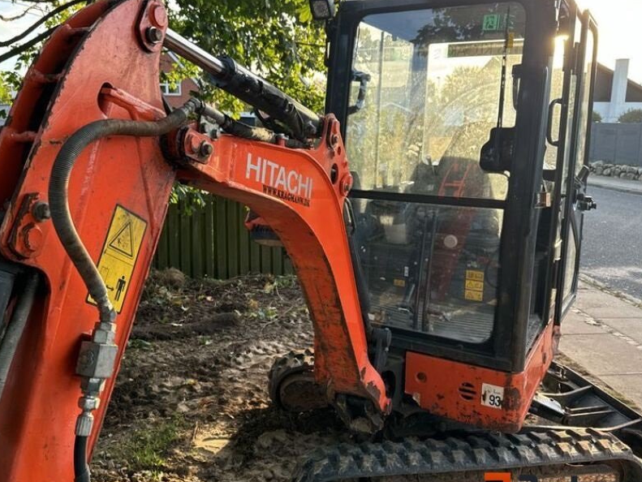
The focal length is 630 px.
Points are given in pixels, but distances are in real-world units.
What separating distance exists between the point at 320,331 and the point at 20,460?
160cm

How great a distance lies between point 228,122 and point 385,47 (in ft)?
5.06

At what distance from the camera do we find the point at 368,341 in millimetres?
3175

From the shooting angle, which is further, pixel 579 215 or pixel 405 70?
pixel 579 215

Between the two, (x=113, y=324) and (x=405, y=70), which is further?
(x=405, y=70)

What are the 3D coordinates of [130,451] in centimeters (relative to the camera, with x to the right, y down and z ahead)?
(-109, 120, 357)

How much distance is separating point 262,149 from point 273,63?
13.4 feet

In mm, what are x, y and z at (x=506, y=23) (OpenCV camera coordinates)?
(847, -999, 2889)

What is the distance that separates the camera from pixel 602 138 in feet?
84.0

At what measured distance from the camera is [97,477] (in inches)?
128

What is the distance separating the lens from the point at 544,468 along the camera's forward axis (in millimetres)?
3277

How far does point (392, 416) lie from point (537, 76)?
1890 mm

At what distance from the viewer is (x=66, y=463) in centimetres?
164

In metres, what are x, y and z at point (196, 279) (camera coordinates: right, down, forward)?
(-1.57, 0.49, 7.90)

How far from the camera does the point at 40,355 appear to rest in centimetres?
152

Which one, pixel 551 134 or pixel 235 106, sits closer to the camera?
pixel 551 134

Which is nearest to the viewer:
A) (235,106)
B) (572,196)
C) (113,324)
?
(113,324)

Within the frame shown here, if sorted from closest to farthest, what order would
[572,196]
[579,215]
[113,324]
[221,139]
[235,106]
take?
[113,324], [221,139], [572,196], [579,215], [235,106]

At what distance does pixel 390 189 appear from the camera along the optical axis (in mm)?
3264

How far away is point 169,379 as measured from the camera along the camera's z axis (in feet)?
15.8

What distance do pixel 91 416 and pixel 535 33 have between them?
234cm

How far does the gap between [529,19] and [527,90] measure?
12.2 inches

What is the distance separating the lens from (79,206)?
156cm
